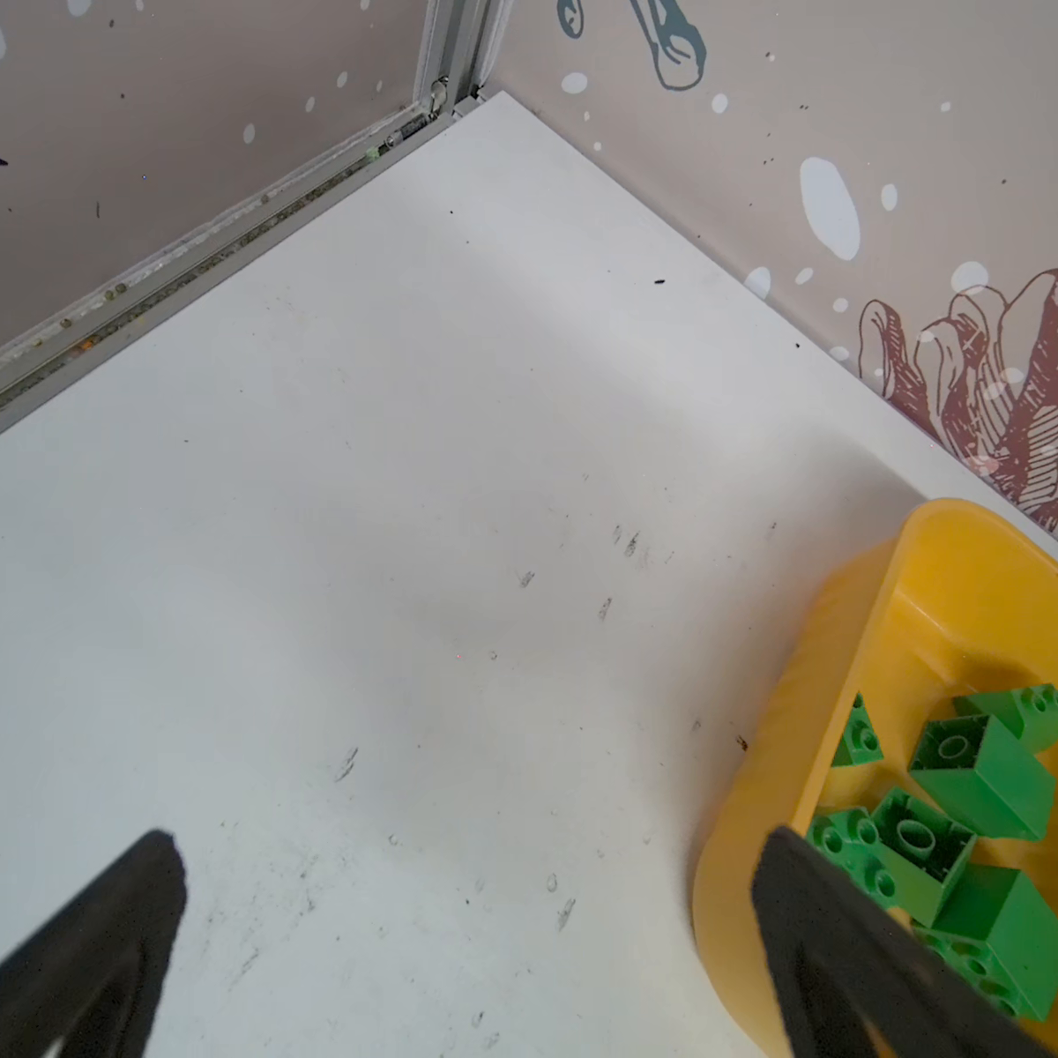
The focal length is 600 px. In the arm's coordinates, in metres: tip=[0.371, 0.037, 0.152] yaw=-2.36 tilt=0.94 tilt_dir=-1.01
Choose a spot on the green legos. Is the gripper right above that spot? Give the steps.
Green legos: pixel (987, 778)
Going straight down, the gripper lands at: (351, 836)
Offset right in the picture ≈ 0.265 m
Offset up in the picture ≈ 0.017 m
Picture right, in the arm's axes = (cos(yaw), sin(yaw)) = (cos(-2.36), sin(-2.36)) = (-0.710, -0.704)
Picture up, in the arm's axes = (-sin(yaw), cos(yaw)) = (0.704, -0.710)
Move = offset right * picture right + offset up * picture up = 0.265 * (-0.710, -0.704) + 0.017 * (0.704, -0.710) = (-0.176, -0.199) m
New position = tip + move = (0.371, 0.037) + (-0.176, -0.199) = (0.195, -0.162) m
Distance to move = sqrt((-0.176)^2 + (-0.199)^2) = 0.266 m
Lined up (within 0.02 m)? 0.266 >= 0.02, so no
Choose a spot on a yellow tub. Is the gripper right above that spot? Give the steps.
Yellow tub: pixel (995, 549)
Going straight down, the gripper lands at: (351, 836)
Offset right in the picture ≈ 0.290 m
Offset up in the picture ≈ 0.111 m
Picture right, in the arm's axes = (cos(yaw), sin(yaw)) = (cos(-2.36), sin(-2.36)) = (-0.710, -0.704)
Picture up, in the arm's axes = (-sin(yaw), cos(yaw)) = (0.704, -0.710)
Move = offset right * picture right + offset up * picture up = 0.290 * (-0.710, -0.704) + 0.111 * (0.704, -0.710) = (-0.128, -0.283) m
New position = tip + move = (0.371, 0.037) + (-0.128, -0.283) = (0.243, -0.246) m
Distance to move = sqrt((-0.128)^2 + (-0.283)^2) = 0.311 m
Lined up (within 0.02 m)? 0.311 >= 0.02, so no
